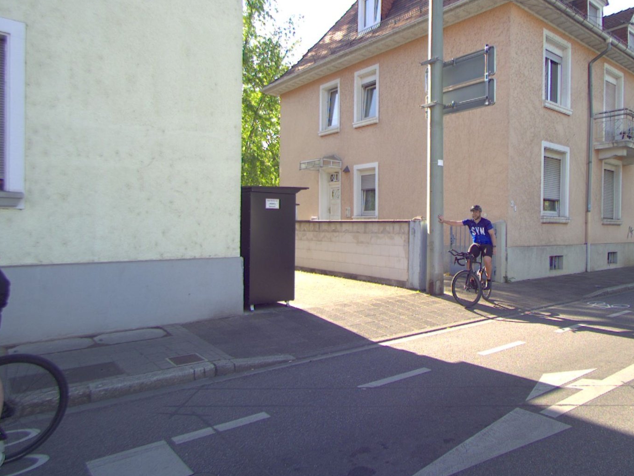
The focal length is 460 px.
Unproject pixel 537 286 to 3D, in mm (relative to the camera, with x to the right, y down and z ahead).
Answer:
(5389, 1143, 10919)

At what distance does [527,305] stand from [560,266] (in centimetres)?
561

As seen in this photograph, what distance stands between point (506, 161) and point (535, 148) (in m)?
1.30

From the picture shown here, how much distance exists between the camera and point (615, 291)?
10599 millimetres

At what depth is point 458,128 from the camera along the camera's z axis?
13.0 meters

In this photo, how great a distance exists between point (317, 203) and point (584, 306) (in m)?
11.8

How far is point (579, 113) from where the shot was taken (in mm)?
13854

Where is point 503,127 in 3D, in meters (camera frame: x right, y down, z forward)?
(4.96, -2.81, 11.80)

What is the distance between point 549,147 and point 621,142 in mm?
3229

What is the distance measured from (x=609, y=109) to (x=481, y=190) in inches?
234

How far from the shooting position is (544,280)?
11748 millimetres

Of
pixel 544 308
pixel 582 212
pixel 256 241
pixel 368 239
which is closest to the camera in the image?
pixel 256 241

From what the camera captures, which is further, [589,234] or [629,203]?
[629,203]

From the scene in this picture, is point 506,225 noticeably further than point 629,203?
No

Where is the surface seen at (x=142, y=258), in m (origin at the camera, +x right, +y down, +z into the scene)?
(-2.38, 0.26, 6.55)

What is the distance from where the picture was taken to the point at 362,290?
949cm

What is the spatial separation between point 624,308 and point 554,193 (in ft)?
19.4

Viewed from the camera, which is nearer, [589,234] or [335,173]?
[589,234]

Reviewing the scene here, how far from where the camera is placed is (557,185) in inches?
534

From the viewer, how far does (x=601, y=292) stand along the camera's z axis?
10.5 metres

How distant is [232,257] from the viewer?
724cm

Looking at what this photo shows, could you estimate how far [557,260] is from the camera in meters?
13.6

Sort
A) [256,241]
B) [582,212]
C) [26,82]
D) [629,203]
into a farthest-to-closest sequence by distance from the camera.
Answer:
[629,203] → [582,212] → [256,241] → [26,82]
